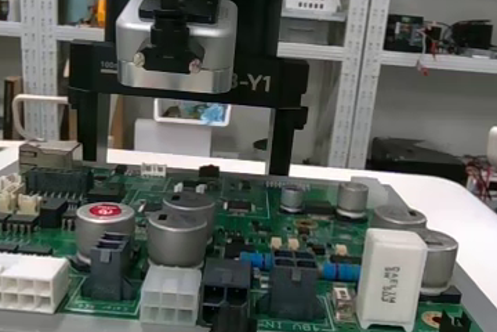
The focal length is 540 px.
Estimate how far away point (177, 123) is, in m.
2.554
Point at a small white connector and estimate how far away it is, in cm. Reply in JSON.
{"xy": [163, 295], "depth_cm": 14.3}
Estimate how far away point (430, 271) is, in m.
0.162
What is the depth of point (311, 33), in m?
2.489
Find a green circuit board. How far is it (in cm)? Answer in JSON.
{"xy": [251, 215], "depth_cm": 22.7}
